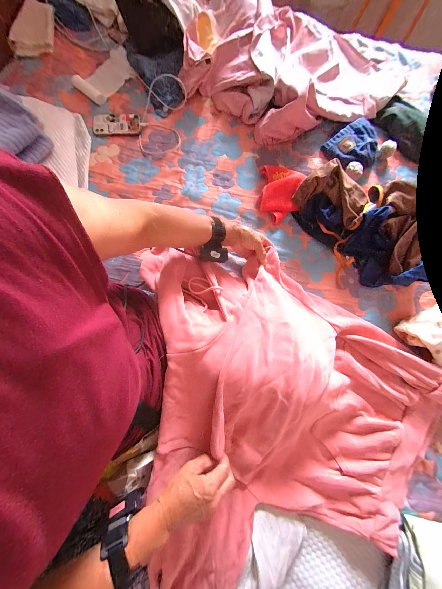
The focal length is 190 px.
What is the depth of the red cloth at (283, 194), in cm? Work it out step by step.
Opposite edges: (277, 166), (277, 225)
Actual size: about 17.3 cm
Apparent size = 225 - 166 = 59 px
Depth = focal length * actual size / apparent size = 190 * 17.3 / 59 = 55.7 cm
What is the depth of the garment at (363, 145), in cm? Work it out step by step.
Opposite edges: (326, 158), (370, 122)
Actual size: about 17.9 cm
Apparent size = sqrt((370 - 326)^2 + (158 - 122)^2) = 57 px
Depth = focal length * actual size / apparent size = 190 * 17.9 / 57 = 59.7 cm
